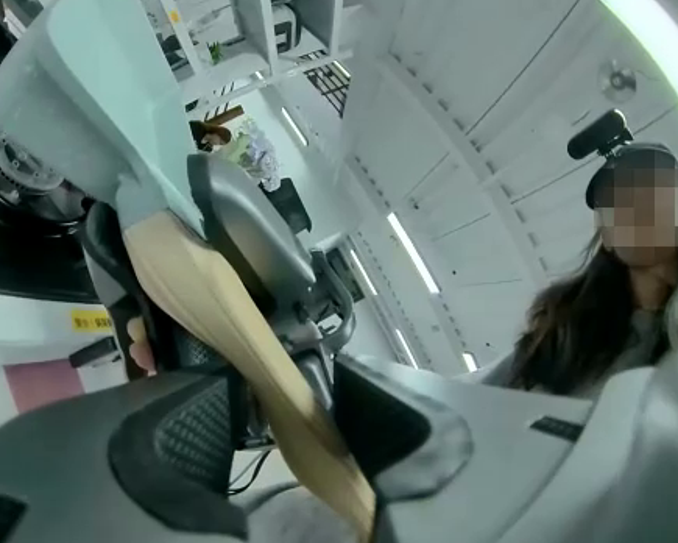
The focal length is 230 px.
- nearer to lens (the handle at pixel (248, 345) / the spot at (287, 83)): handle at pixel (248, 345)
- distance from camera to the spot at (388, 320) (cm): 545
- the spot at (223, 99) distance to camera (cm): 103
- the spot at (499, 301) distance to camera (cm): 271
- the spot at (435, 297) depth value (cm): 395
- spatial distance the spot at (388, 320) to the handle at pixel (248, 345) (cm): 561
